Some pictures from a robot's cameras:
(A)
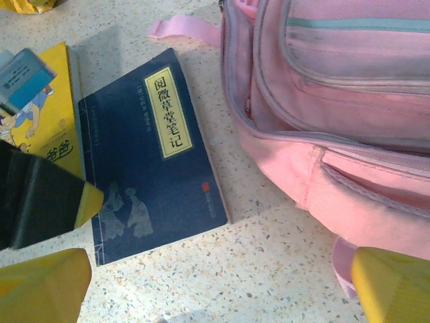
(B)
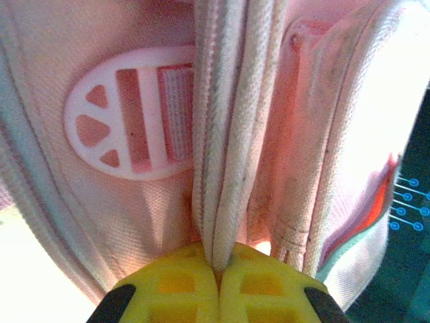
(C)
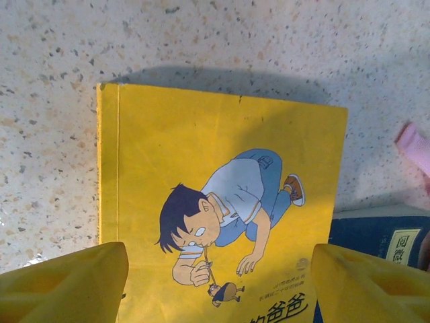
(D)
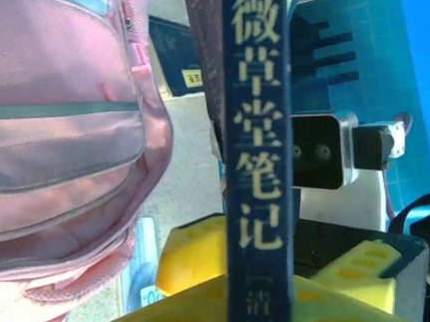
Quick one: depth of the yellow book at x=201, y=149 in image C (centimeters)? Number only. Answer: 13.0
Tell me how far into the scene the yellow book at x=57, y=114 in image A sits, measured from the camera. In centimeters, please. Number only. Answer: 28.8
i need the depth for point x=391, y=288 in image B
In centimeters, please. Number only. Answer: 57.9
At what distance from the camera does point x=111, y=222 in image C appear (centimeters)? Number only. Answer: 12.0
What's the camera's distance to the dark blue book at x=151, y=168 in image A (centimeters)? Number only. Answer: 25.1
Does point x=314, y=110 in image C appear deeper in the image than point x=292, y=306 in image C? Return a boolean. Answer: False
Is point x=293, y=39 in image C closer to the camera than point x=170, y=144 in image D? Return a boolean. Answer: True
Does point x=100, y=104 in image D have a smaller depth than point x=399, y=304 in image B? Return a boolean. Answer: True
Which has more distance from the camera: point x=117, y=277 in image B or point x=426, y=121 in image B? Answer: point x=426, y=121 in image B
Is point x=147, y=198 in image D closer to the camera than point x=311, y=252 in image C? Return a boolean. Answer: False
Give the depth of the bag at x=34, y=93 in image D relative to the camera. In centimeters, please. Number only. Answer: 29.1
